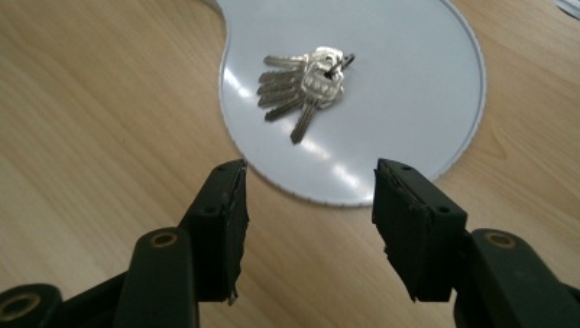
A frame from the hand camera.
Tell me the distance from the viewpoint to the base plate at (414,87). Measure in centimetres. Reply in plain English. From where the picture was taken, the base plate at (414,87) is about 20.2 centimetres away.
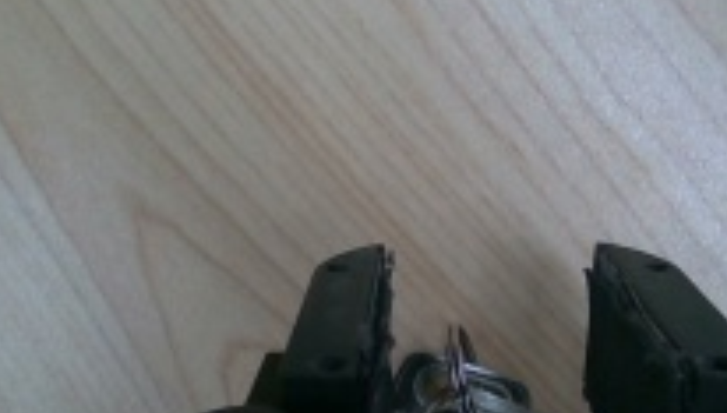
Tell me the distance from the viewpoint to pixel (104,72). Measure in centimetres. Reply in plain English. From where the picture was taken, pixel (104,72) is about 13.8 centimetres away.
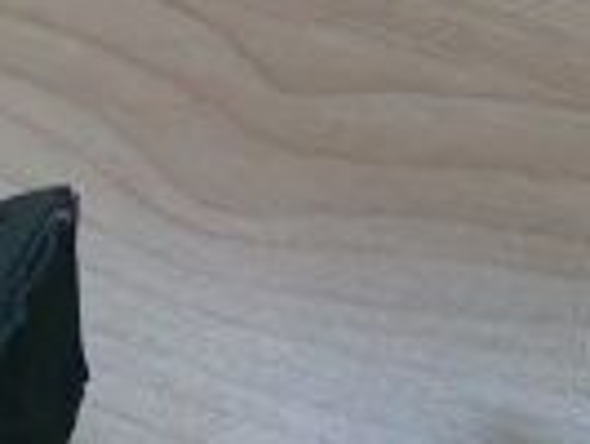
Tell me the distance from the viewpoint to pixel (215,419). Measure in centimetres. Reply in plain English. From where the picture was taken, pixel (215,419) is about 13.5 centimetres away.
